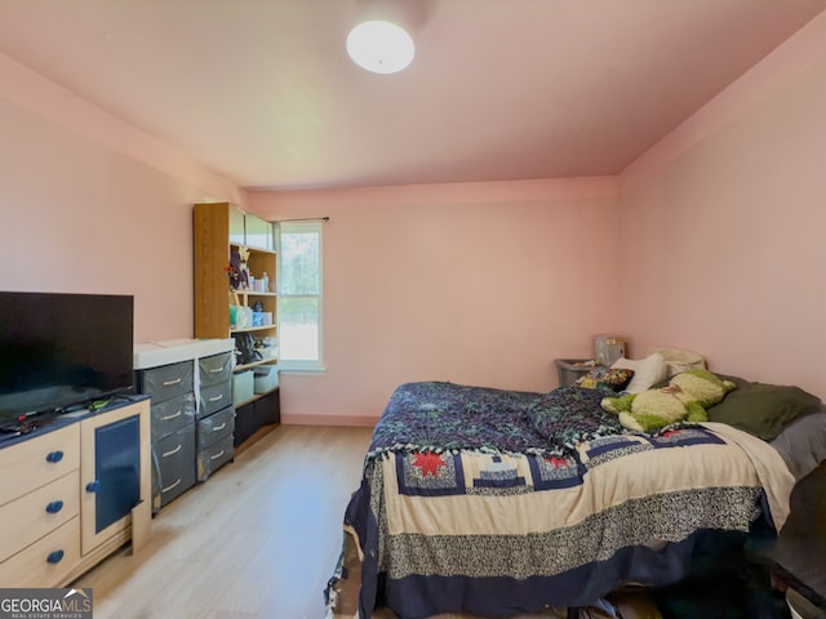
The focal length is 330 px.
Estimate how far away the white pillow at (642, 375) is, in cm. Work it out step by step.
Opposite edges: (611, 367), (667, 367)
True span: about 38.7 cm
Span in the image = 667 - 611 = 56 px
Depth = focal length * true span / span in the image = 330 * 38.7 / 56 = 228.1 cm
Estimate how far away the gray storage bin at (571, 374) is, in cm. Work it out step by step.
Opposite edges: (555, 367), (593, 367)
True span: about 38.3 cm
Span in the image = 593 - 555 = 38 px
Depth = focal length * true span / span in the image = 330 * 38.3 / 38 = 332.6 cm
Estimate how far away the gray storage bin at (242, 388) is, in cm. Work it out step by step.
Opposite edges: (243, 370), (243, 403)
True span: about 32.3 cm
Span in the image = 403 - 370 = 33 px
Depth = focal length * true span / span in the image = 330 * 32.3 / 33 = 323.0 cm
